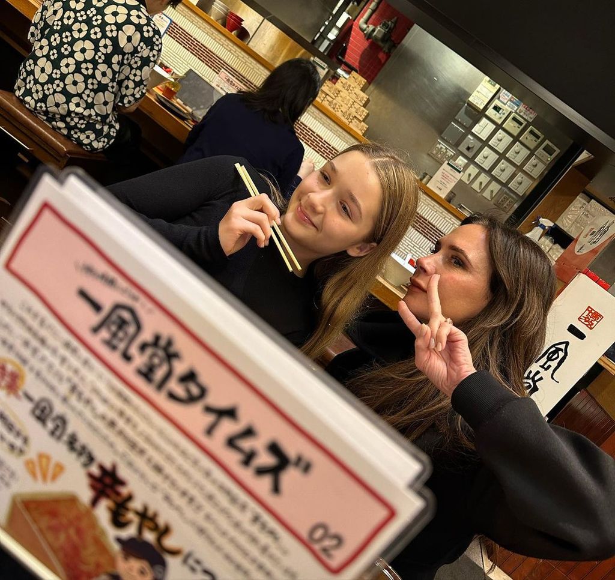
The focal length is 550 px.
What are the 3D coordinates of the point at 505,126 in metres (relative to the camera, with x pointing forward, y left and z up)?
(5.59, -2.02, 1.66)

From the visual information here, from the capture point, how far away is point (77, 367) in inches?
20.8

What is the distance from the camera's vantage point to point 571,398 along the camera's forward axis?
445cm

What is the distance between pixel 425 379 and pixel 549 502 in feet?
1.98

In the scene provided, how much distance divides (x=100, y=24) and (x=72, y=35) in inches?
6.2

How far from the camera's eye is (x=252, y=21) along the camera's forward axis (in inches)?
208

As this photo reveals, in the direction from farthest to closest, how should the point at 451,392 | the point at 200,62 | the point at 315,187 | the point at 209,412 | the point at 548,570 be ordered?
1. the point at 200,62
2. the point at 548,570
3. the point at 315,187
4. the point at 451,392
5. the point at 209,412

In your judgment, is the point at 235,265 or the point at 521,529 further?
the point at 235,265

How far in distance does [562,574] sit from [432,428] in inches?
113

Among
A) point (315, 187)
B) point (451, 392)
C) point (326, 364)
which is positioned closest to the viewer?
point (451, 392)

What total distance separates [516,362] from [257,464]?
1.57m

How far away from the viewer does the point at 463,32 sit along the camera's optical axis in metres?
3.39

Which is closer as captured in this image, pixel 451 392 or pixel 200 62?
pixel 451 392

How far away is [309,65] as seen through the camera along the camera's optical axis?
11.3 feet

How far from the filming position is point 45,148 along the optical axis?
280 cm

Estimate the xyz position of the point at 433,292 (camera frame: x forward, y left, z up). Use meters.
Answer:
(1.61, -0.37, -0.01)

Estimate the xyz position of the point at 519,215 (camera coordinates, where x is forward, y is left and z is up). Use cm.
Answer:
(566, -218, 77)

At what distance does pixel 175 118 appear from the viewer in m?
4.06

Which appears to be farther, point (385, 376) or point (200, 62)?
point (200, 62)

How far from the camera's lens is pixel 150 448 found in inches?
20.0

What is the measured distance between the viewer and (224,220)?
151 cm

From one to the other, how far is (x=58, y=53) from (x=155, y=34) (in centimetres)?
47

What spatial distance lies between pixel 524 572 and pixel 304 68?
12.3ft
